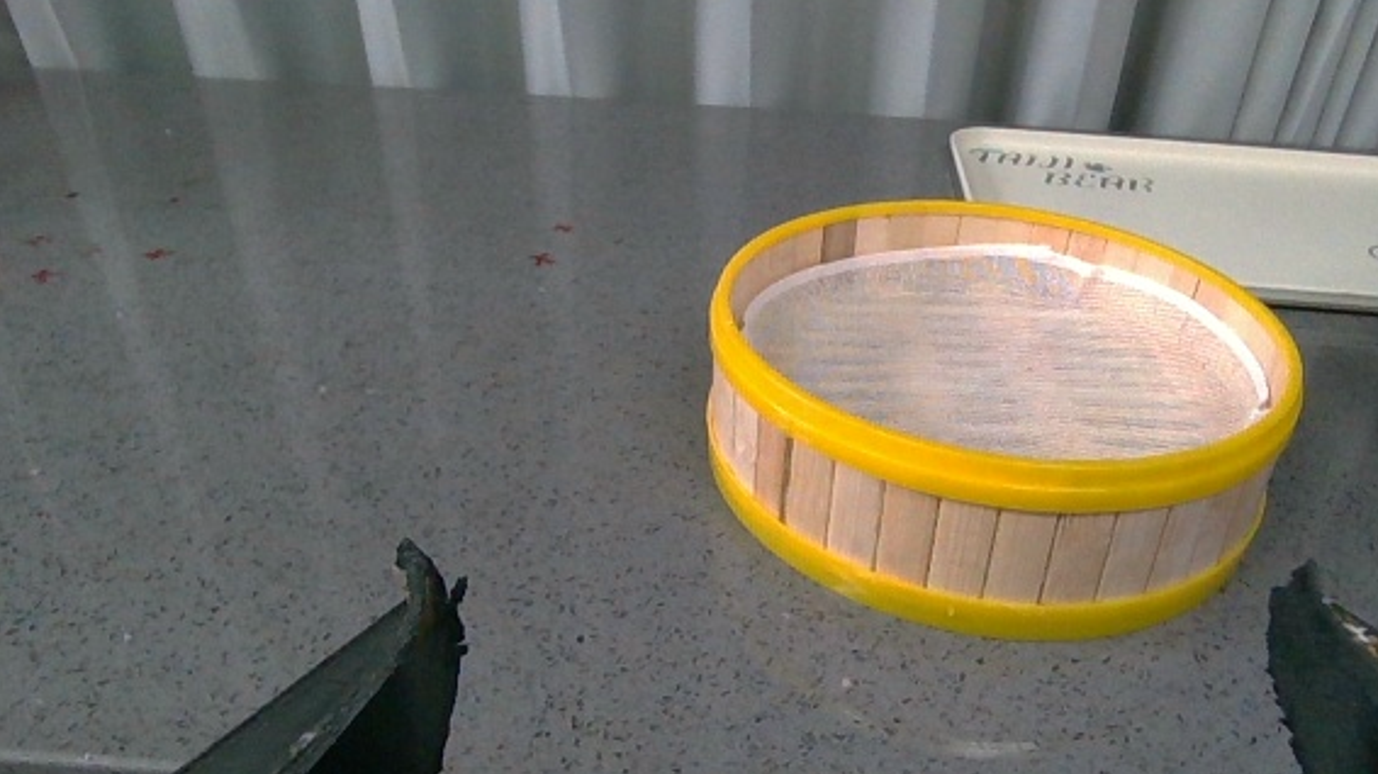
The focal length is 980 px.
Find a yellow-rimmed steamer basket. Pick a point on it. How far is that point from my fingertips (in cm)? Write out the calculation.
Where the fingertips would meet: at (853, 620), depth: about 10.2 cm
Yellow-rimmed steamer basket: at (994, 541), depth: about 29.8 cm
Forward = object depth - fingertip depth = 29.8 - 10.2 = 19.6 cm
Right of the fingertips: about 6.0 cm
Down from the fingertips: about 1.7 cm
Straight-line distance = sqrt(forward^2 + right^2 + down^2) = sqrt(19.6^2 + 6.0^2 + 1.7^2) = 20.6 cm
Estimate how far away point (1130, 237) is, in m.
0.443
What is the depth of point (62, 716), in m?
0.274
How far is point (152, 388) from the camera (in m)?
0.420
